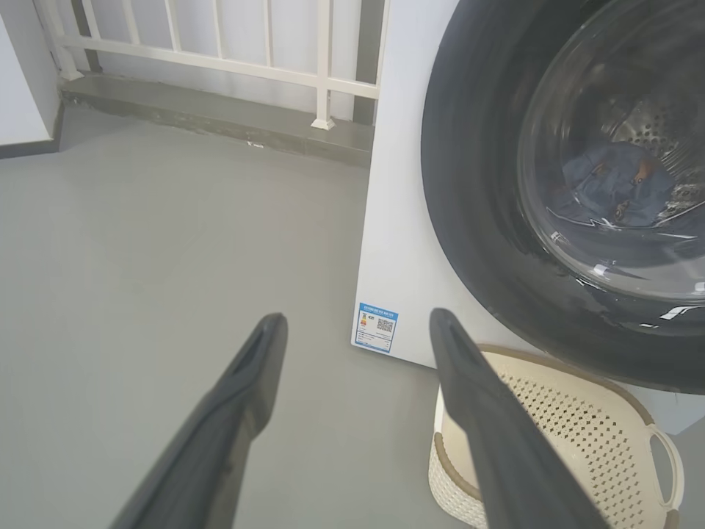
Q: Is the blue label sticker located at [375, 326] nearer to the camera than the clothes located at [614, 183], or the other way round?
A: clothes
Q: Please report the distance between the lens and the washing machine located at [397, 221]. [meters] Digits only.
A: 0.453
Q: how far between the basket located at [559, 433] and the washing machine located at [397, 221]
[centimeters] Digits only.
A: 40.7
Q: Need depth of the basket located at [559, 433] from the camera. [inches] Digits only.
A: 20.5
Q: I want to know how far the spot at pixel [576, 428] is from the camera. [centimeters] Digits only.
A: 50.8
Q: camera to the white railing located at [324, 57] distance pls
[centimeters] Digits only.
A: 98.1
